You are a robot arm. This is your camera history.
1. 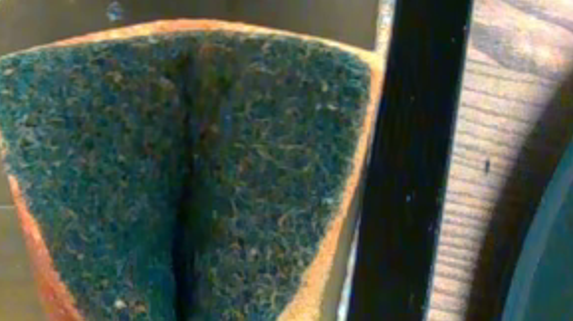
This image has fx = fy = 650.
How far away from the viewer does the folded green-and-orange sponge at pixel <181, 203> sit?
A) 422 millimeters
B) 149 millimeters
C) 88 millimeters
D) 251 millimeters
C
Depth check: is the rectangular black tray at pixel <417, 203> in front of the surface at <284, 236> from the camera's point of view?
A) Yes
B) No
B
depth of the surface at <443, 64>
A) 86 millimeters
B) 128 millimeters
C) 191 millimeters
C
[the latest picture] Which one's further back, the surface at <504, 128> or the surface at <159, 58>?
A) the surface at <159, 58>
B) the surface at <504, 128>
B
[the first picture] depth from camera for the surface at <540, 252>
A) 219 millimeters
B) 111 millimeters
A
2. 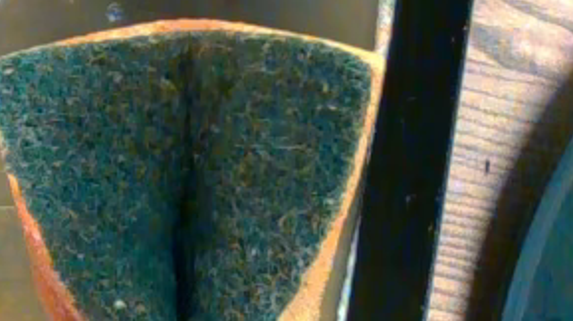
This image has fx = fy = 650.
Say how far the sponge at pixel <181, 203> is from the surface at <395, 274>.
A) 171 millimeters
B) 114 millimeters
B
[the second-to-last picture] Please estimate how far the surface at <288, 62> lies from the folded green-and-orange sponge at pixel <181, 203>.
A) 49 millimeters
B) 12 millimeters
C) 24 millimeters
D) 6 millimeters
C
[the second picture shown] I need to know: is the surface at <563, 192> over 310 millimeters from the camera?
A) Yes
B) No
B
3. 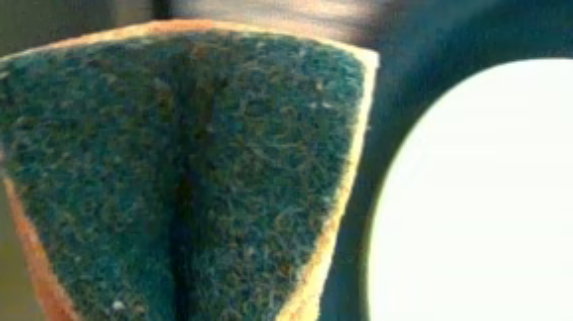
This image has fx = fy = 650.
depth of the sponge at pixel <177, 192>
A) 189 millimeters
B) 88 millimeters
B
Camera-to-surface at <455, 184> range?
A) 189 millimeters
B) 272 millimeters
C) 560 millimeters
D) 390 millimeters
B
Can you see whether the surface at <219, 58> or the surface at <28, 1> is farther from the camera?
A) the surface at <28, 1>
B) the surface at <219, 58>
A
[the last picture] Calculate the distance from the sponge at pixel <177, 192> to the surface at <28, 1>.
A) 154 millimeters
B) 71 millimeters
A
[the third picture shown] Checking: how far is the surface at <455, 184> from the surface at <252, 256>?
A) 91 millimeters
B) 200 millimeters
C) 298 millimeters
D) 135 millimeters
B
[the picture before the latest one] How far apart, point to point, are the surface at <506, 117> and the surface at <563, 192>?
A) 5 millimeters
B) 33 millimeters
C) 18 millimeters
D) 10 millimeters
B
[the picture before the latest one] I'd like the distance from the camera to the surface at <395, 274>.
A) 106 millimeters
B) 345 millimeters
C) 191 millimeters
C
